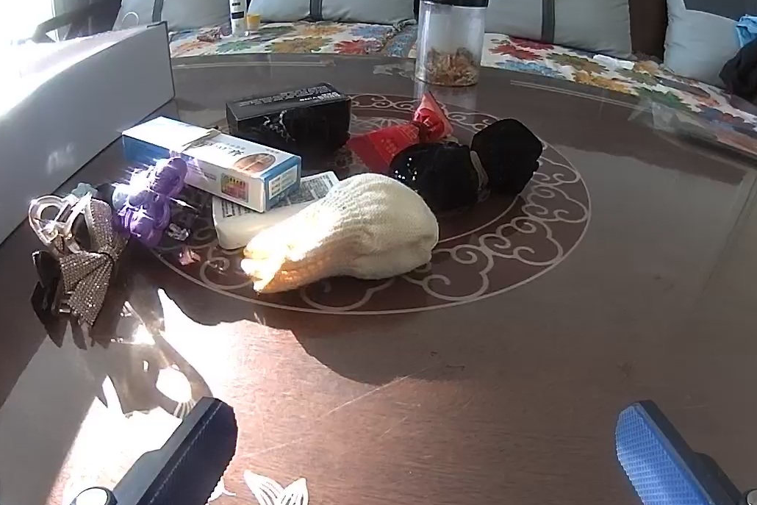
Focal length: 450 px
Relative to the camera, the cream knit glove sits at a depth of 0.218 metres.
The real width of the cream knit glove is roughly 0.045 metres.
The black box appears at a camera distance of 0.322 metres.
